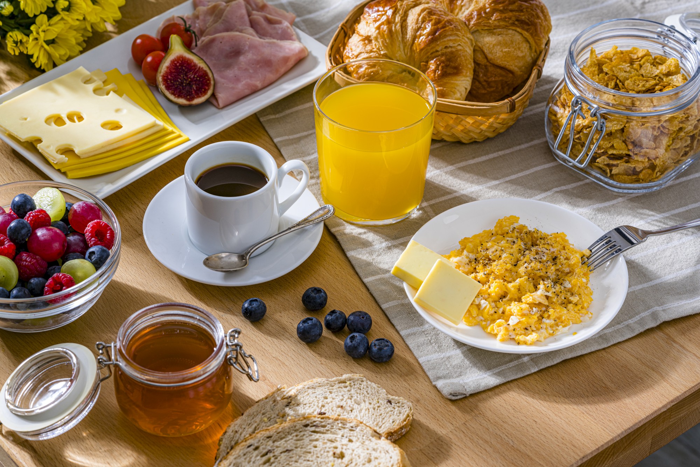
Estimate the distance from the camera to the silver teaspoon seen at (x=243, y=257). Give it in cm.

63.7 centimeters

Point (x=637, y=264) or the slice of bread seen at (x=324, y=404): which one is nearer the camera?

the slice of bread seen at (x=324, y=404)

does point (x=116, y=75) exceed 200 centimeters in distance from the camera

no

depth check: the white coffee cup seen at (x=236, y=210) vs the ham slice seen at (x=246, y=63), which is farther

the ham slice

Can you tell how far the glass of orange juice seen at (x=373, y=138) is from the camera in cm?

63.3 centimeters

